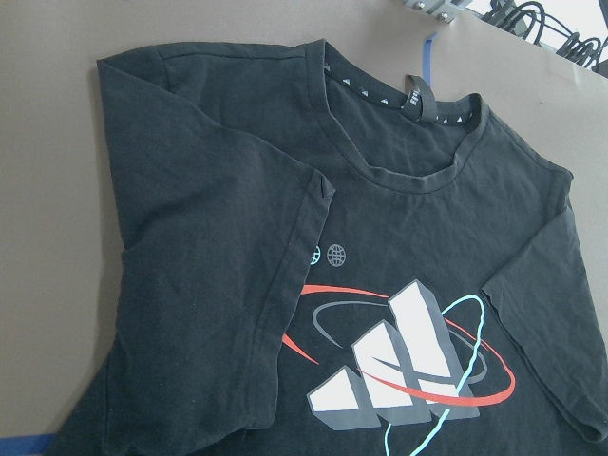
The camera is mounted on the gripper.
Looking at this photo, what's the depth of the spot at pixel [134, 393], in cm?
25.1 centimetres
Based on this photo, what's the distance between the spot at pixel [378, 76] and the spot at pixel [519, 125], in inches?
7.8 inches
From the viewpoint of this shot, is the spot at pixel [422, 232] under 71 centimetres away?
yes
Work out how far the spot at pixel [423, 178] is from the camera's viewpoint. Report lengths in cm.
39.7 centimetres
